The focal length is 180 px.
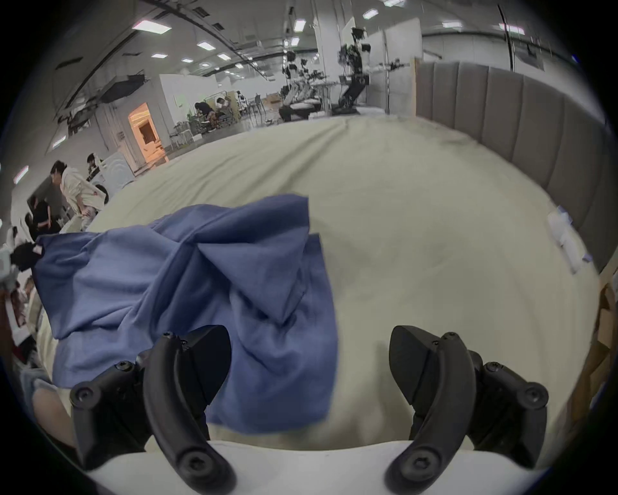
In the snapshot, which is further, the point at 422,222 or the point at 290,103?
the point at 290,103

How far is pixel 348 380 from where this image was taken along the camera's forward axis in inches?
3.59

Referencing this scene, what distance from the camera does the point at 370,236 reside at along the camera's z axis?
170 millimetres

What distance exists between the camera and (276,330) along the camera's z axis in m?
0.116

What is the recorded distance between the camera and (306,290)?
0.143 m

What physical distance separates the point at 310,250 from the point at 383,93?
369.9 cm

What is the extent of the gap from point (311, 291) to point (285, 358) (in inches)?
2.14

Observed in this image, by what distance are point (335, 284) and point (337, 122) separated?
0.689 metres

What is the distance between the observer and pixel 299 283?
0.152 meters

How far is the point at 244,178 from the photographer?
30.2 cm

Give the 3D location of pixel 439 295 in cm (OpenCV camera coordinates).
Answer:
(10.3, 3.7, 11.8)

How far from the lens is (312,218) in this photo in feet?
0.660

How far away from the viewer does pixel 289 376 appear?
0.095m

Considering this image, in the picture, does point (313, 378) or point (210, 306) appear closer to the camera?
point (313, 378)

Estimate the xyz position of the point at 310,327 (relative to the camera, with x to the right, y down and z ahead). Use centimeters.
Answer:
(0.1, 5.4, 11.7)

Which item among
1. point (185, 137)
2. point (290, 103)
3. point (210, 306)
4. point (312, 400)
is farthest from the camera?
point (185, 137)

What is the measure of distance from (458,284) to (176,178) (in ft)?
2.115

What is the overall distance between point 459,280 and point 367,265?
0.086 meters

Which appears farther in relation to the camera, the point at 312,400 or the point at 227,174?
the point at 227,174

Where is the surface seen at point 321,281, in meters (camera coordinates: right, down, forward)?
(0.010, 0.026, 0.141)

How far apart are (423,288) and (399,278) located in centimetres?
2.2

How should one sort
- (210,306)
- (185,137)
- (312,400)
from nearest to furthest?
1. (312,400)
2. (210,306)
3. (185,137)

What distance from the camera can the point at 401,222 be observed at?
0.178 metres
